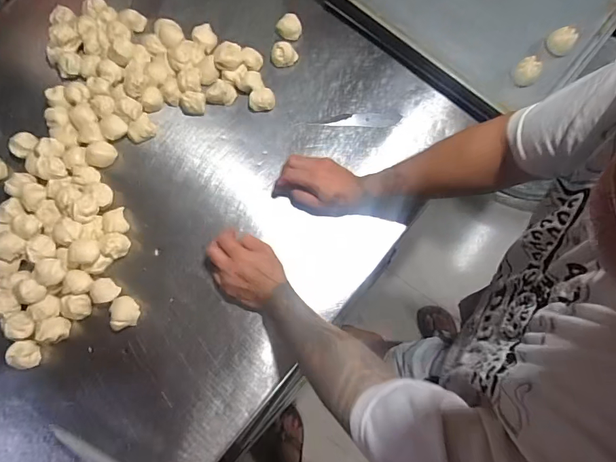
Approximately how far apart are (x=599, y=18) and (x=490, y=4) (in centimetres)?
18.4

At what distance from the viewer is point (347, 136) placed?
72.0cm

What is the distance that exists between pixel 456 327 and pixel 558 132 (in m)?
1.100

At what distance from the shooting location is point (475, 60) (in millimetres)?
684

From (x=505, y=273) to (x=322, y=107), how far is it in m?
0.434

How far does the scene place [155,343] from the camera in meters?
0.635

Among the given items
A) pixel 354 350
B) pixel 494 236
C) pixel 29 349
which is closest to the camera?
pixel 354 350

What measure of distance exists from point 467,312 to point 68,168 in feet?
3.194

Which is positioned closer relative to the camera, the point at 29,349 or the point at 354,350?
the point at 354,350

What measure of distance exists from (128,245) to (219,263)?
160 millimetres

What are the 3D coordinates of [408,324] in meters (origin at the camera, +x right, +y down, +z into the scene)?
(0.358, 0.333, 1.410)

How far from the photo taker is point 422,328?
1436 mm

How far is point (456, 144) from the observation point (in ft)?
1.698

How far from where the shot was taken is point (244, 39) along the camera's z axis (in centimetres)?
78.6

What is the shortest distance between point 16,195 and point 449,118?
754 millimetres

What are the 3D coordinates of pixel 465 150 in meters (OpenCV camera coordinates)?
(0.203, -0.103, 0.508)

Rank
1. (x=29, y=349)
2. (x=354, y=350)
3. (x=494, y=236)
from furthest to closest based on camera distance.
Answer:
(x=494, y=236) > (x=29, y=349) > (x=354, y=350)

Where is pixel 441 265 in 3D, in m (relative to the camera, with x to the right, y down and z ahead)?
(0.486, 0.125, 1.437)

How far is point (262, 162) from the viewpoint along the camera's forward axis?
703 millimetres

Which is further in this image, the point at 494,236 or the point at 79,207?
the point at 494,236

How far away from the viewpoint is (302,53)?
74.7 centimetres

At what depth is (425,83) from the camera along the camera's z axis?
2.447ft

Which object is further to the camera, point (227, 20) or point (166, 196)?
point (227, 20)
